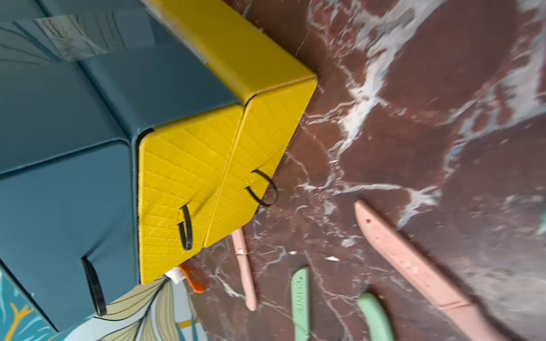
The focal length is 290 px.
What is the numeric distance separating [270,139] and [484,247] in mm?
147

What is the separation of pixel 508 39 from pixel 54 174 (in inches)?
8.49

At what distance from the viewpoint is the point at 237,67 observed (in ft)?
0.633

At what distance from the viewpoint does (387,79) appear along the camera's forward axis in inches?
7.98

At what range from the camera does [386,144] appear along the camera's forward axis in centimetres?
21.6

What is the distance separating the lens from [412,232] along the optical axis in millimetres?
222

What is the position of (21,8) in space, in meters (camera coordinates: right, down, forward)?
(-0.161, -0.098, 0.162)

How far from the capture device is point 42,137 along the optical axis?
0.358ft

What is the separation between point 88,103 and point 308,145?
17.6 cm

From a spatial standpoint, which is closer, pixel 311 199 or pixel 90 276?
pixel 90 276

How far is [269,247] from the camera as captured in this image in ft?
1.143

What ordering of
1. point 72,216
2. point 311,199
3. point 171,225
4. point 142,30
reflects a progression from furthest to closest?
1. point 311,199
2. point 171,225
3. point 142,30
4. point 72,216

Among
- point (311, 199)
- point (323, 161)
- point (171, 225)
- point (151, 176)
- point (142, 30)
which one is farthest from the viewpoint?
point (311, 199)

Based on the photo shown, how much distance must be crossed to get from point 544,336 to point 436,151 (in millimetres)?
111

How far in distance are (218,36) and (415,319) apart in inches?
9.86

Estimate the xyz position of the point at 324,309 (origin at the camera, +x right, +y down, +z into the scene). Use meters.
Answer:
(0.051, 0.138, 0.313)

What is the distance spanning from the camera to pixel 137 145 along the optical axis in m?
0.136

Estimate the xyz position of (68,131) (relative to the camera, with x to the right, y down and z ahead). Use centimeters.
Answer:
(-9.2, -1.7, 11.6)

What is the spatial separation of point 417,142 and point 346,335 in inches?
7.83

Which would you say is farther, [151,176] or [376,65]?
[376,65]

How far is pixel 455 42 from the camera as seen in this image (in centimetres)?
17.6

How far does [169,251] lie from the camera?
0.803 ft
